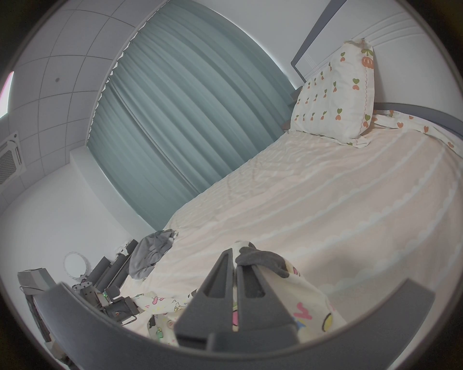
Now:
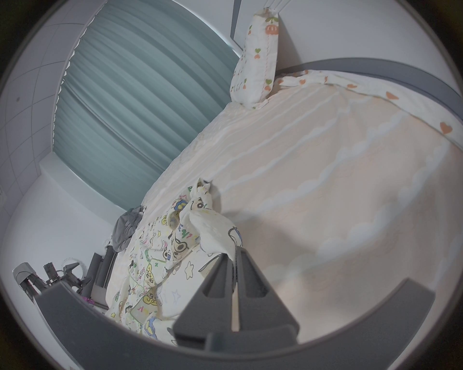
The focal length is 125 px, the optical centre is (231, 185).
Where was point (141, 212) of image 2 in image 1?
[171, 239]
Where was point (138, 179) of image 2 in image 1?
[168, 195]
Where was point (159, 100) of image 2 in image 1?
[207, 120]
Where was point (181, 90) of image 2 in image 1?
[232, 114]
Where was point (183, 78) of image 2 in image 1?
[235, 101]
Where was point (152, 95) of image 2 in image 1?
[200, 114]
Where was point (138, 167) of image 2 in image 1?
[171, 184]
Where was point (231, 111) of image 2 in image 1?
[300, 141]
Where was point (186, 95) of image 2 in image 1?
[236, 118]
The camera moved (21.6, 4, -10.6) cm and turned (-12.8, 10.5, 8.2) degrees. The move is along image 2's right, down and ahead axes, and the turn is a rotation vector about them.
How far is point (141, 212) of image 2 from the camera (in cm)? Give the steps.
Match in image 1: (171, 239)
Lens distortion: too large to triangulate
Estimated depth ~ 83.4 cm
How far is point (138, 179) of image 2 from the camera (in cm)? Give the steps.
Match in image 1: (168, 195)
Lens distortion: too large to triangulate
Estimated depth ~ 175.5 cm
